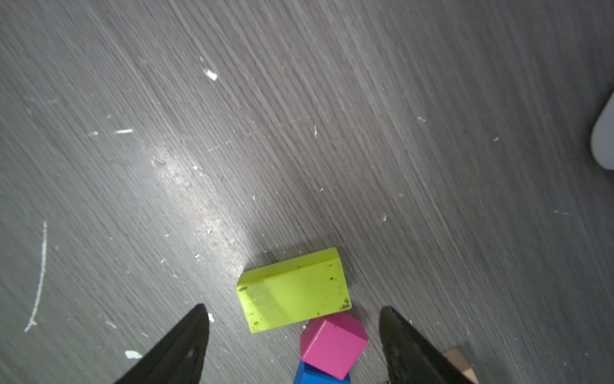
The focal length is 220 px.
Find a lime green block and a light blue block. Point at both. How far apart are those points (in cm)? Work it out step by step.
Lime green block: pixel (293, 291), depth ≈ 11.7 cm
Light blue block: pixel (308, 371), depth ≈ 12.8 cm
Difference in the image plane ≈ 5.1 cm
Depth difference = 12.8 - 11.7 = 1.1 cm
Straight-line distance = sqrt(difference in the image plane^2 + depth difference^2) = sqrt(5.1^2 + 1.1^2) = 5.2 cm
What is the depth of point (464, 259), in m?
0.12
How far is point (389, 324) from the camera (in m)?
0.08
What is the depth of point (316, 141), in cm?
11.6
